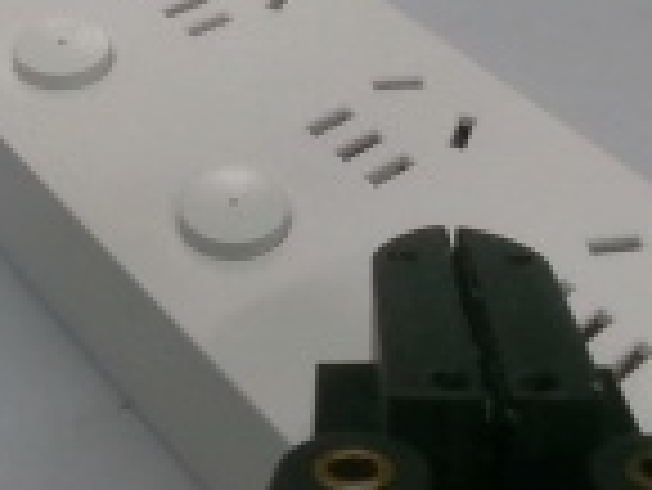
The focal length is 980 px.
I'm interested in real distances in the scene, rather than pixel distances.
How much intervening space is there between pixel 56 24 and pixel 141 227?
4.3cm

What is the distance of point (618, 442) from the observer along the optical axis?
2.88 inches

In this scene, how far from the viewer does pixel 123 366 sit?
138 millimetres

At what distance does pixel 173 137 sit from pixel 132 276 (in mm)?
26

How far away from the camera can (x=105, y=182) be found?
0.131 m

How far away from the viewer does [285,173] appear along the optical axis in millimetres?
134

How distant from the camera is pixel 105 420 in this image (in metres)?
0.142

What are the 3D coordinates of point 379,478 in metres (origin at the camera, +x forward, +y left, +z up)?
(0.070, -0.004, -0.017)

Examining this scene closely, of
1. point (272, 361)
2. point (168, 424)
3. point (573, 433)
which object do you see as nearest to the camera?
point (573, 433)

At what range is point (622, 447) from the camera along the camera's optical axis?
73 mm

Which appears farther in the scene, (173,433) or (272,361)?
(173,433)

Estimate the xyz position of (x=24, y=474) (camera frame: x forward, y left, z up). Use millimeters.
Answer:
(135, 42, -32)

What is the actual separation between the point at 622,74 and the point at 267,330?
0.402 feet

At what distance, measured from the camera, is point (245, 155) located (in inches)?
5.38

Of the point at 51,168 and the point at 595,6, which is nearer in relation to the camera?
the point at 51,168

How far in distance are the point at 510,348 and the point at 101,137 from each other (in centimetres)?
7.6

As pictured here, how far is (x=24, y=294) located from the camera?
0.156 meters

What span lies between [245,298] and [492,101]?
0.053 m

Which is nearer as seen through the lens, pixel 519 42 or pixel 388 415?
pixel 388 415

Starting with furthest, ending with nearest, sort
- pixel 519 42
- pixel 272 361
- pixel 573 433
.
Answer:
pixel 519 42 > pixel 272 361 > pixel 573 433

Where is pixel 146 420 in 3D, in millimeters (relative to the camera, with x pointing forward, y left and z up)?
(142, 26, -25)

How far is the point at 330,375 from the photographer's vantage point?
0.294ft

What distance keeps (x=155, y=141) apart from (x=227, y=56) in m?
0.022
